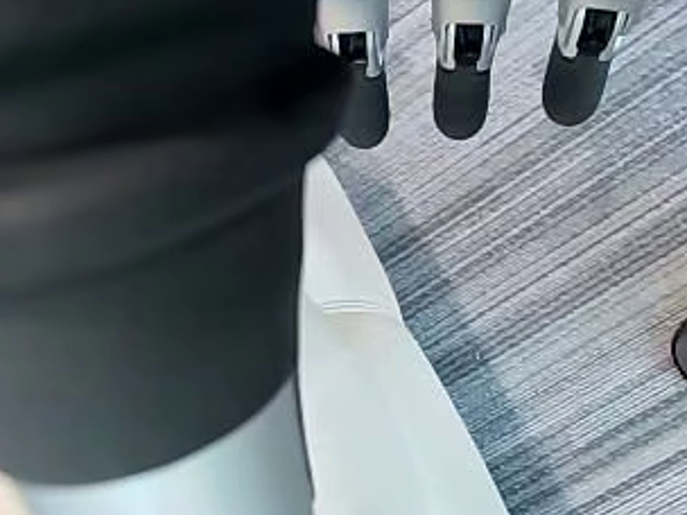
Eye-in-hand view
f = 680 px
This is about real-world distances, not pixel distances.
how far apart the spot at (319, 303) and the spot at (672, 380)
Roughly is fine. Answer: 11 inches
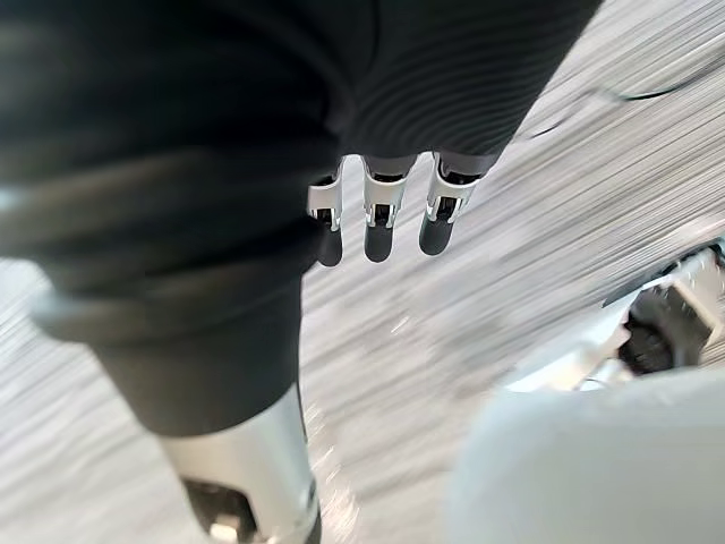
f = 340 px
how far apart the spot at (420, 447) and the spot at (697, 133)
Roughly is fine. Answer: 25 inches
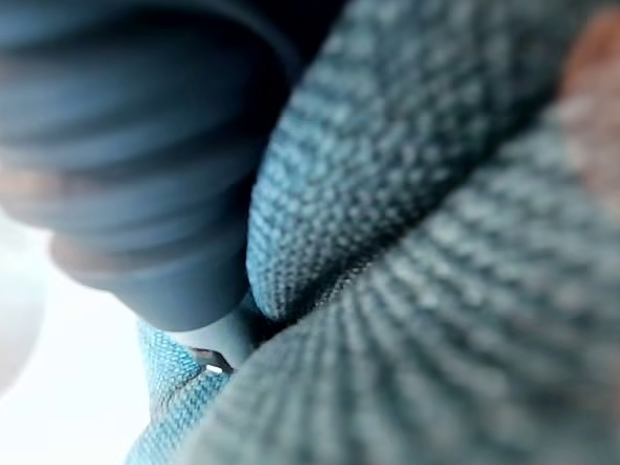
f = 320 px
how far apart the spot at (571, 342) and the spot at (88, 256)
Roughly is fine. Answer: 3 inches
